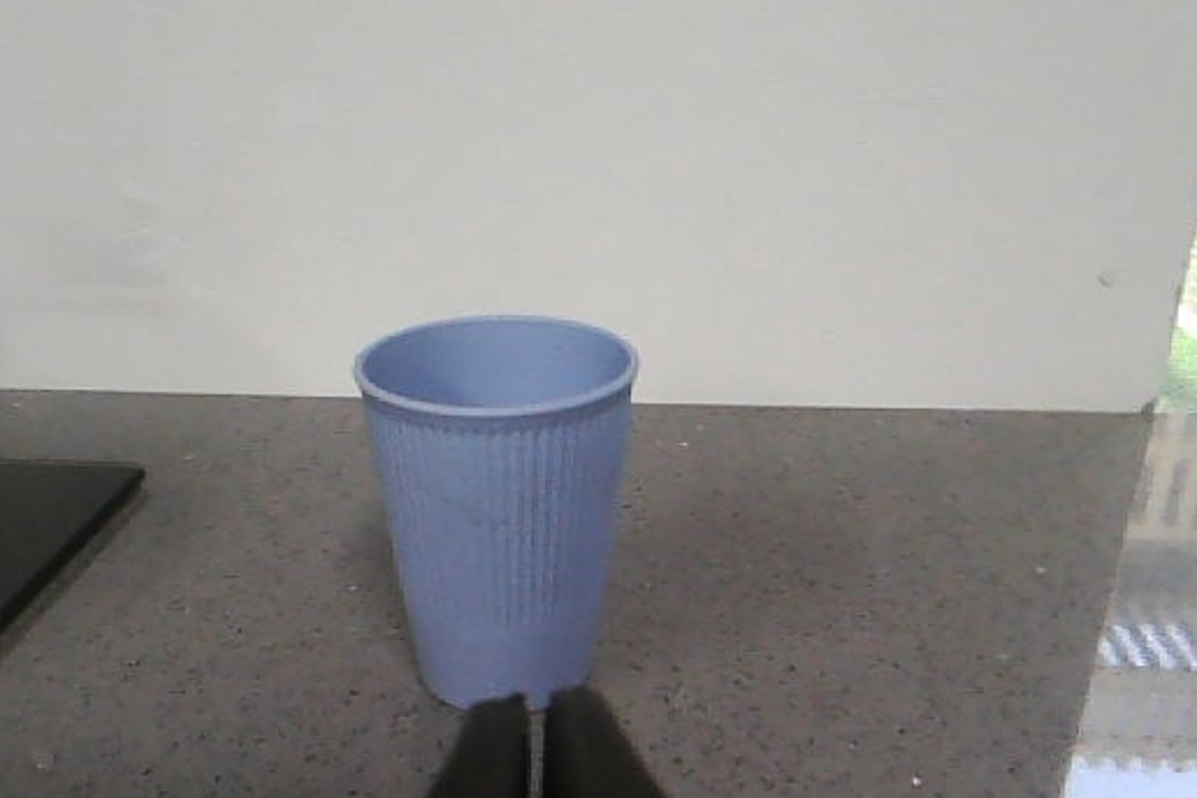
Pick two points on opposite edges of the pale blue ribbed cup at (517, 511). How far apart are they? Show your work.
Actual span ≈ 6.7 cm
Endpoints: (386, 511), (615, 511)
Apparent span = 615 − 386 = 229 px
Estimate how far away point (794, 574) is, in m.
0.43
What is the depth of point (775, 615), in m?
0.40
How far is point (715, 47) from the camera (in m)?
0.51
